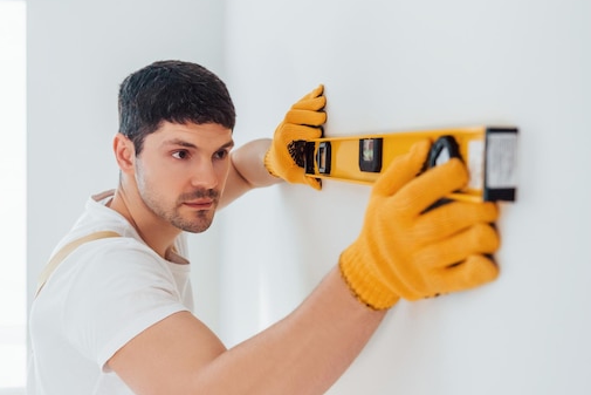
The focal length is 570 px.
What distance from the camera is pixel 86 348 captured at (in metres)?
1.04

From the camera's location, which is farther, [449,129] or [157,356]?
[157,356]

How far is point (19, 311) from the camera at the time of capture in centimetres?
297

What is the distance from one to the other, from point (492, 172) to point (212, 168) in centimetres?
82

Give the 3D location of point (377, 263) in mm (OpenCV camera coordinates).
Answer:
(96, 76, 667)

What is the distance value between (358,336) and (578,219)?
1.11 feet

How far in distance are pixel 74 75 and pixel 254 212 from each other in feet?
3.58

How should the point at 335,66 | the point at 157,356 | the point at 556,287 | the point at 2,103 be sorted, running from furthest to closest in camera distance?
the point at 2,103 → the point at 335,66 → the point at 157,356 → the point at 556,287

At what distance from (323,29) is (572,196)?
2.39 feet

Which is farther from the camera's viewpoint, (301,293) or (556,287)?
(301,293)

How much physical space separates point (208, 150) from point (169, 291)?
1.29 ft

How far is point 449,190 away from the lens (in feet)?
2.01

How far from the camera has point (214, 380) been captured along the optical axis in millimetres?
802

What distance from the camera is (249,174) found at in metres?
1.65

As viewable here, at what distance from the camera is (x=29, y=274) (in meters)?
2.37

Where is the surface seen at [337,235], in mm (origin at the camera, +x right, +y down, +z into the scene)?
(79, 70, 1066)

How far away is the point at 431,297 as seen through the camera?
72 centimetres

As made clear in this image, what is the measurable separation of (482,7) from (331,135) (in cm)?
53

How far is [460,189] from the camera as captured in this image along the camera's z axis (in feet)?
2.01

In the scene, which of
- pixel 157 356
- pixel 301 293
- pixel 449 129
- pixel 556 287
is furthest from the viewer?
pixel 301 293

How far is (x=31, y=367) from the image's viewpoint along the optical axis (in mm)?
1349

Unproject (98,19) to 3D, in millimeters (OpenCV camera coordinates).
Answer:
(-812, -735, 2347)
